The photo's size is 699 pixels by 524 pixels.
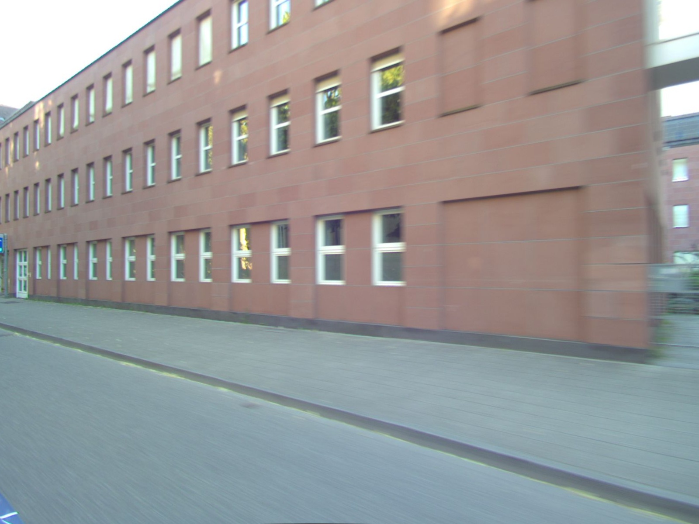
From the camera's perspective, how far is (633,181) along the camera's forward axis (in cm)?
628

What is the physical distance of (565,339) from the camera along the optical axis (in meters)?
6.85

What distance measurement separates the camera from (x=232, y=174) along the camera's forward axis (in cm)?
1129

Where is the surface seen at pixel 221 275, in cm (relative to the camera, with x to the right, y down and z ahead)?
(-347, 34, 1154)

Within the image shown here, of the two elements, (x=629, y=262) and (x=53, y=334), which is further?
(x=53, y=334)

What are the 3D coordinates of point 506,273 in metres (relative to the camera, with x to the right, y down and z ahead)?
(2.55, 0.17, 7.33)

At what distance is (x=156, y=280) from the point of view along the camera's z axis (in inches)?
531

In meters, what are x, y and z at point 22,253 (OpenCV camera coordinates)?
(-17.09, -0.41, 21.59)

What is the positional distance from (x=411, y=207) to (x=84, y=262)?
14.4 metres

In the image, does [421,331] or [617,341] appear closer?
[617,341]

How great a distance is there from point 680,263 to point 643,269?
1.73ft

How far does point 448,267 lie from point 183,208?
8.35 meters

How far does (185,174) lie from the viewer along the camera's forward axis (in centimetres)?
1254

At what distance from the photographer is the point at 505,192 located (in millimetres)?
7296

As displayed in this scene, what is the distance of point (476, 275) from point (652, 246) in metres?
2.44

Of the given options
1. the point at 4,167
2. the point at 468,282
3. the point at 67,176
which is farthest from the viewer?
the point at 4,167

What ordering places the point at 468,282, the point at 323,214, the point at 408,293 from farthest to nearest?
the point at 323,214, the point at 408,293, the point at 468,282

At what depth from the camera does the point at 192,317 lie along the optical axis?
12252 mm

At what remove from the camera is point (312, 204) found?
9654 mm

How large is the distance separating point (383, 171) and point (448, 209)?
4.97 feet

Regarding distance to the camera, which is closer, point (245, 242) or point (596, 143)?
point (596, 143)

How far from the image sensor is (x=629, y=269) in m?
6.28

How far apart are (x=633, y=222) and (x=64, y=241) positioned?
19.9 m
